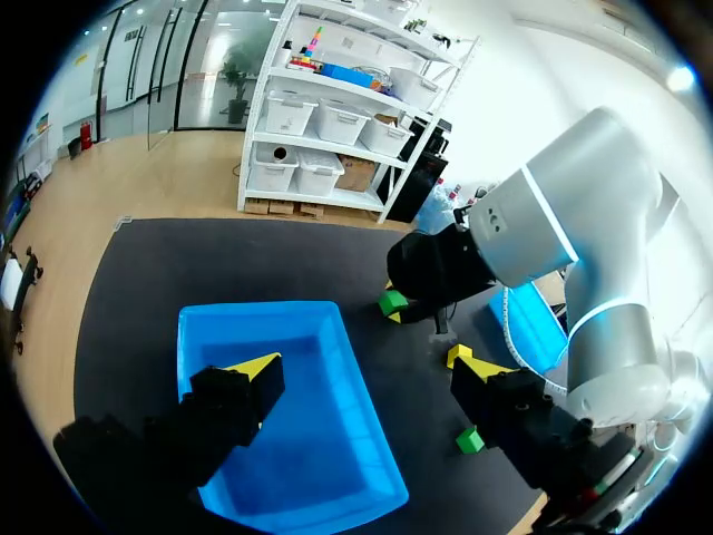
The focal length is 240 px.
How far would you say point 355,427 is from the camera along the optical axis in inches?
8.30

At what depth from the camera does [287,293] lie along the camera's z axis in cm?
32.0

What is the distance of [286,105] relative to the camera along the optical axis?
99.6 centimetres

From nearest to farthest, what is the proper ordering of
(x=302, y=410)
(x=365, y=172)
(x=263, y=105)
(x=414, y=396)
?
(x=302, y=410), (x=414, y=396), (x=263, y=105), (x=365, y=172)

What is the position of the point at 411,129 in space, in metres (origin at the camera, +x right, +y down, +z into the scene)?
(0.357, -1.146, 1.617)

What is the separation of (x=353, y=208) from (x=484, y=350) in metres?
1.68

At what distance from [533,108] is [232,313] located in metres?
3.59

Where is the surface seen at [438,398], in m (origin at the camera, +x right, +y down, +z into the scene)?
(0.103, 0.184, 0.295)

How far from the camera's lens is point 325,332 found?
0.26 m

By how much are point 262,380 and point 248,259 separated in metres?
0.29

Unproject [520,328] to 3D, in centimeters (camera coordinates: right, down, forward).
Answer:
(32.9, 12.0, 41.5)

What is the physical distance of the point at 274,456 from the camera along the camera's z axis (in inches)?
6.88

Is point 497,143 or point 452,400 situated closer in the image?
point 452,400

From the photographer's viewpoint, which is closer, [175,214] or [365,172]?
[175,214]

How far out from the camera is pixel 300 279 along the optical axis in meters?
0.34

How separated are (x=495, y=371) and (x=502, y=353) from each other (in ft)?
1.38

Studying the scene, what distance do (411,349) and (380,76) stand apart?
1.66 m

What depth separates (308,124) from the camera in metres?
1.31

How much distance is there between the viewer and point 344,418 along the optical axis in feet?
0.75

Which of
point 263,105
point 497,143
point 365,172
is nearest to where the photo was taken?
point 263,105

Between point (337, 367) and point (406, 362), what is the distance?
0.12 metres

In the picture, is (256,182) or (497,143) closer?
(256,182)

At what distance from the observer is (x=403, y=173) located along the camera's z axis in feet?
5.22
